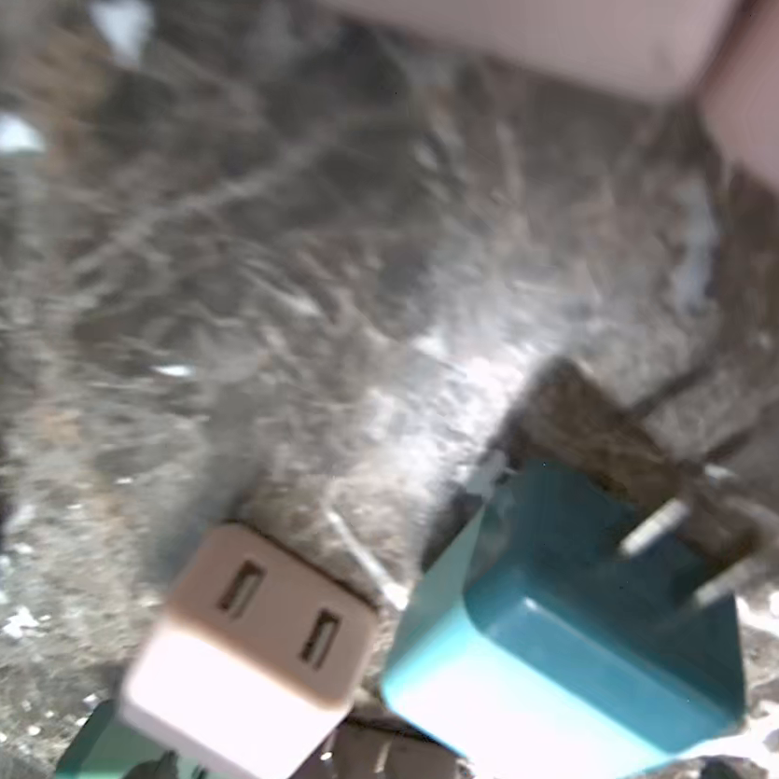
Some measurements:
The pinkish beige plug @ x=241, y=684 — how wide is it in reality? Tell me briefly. For the pinkish beige plug @ x=241, y=684, the width is 3.8 cm.
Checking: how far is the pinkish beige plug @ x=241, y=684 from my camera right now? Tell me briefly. In this image, the depth of the pinkish beige plug @ x=241, y=684 is roughly 11.6 cm.
